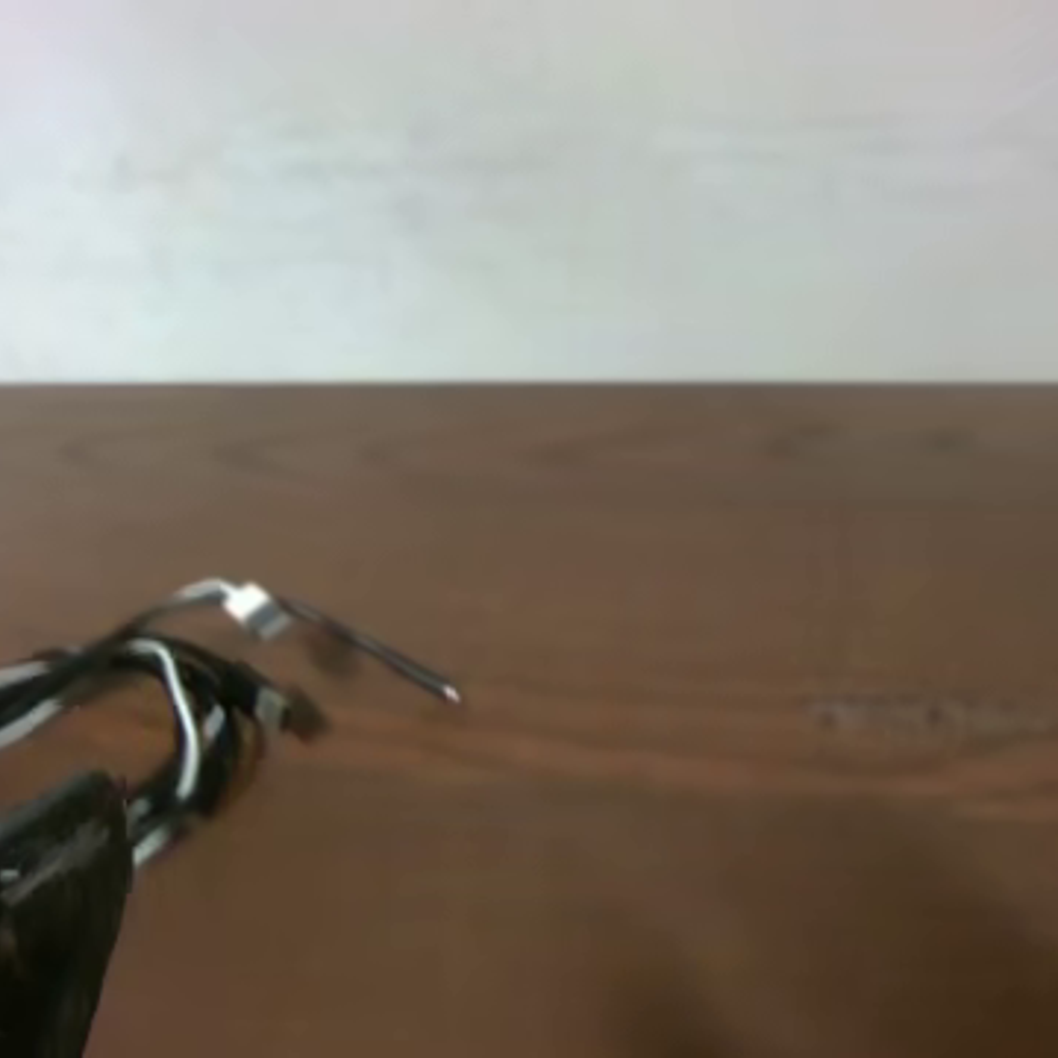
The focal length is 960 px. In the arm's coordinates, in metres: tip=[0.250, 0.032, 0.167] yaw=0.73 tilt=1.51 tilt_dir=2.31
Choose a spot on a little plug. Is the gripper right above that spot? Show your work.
Little plug: at (260, 612)
Where the gripper would land: below the image
Offset right in the image ≈ -0.134 m
Offset up in the image ≈ 0.224 m
Image right, in the arm's axes = (cos(yaw), sin(yaw)) = (cos(0.73), sin(0.73)) = (0.745, 0.667)
Image up, in the arm's axes = (-sin(yaw), cos(yaw)) = (-0.667, 0.745)
Move = offset right × image right + offset up × image up = -0.134 × (0.745, 0.667) + 0.224 × (-0.667, 0.745) = (-0.249, 0.078) m
New position = tip + move = (0.250, 0.032) + (-0.249, 0.078) = (0.001, 0.110) m
Distance to move = √((-0.249)² + 0.078²) = 0.261 m
Lined up (within 0.02 m)? 0.261 ≥ 0.02, so no
